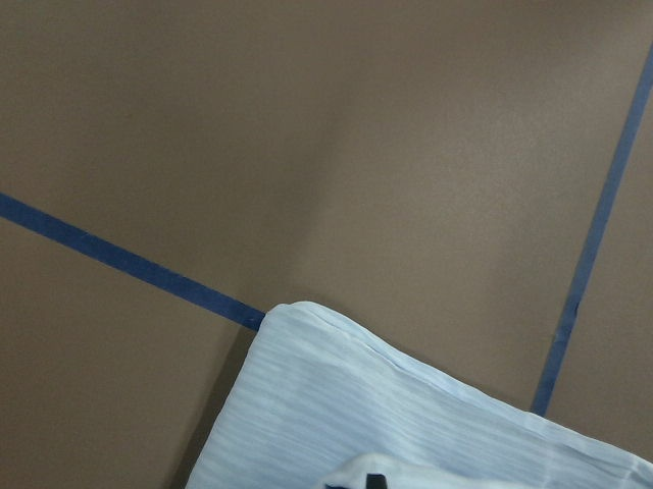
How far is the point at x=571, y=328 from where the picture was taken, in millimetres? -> about 267 millimetres
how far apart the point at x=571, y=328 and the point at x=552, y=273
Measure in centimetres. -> about 3.3 centimetres
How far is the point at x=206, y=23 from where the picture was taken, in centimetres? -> about 24.4 centimetres
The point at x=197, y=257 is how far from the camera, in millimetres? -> about 231 millimetres
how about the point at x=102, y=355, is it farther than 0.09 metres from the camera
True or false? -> true
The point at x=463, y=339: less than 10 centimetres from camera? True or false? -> false
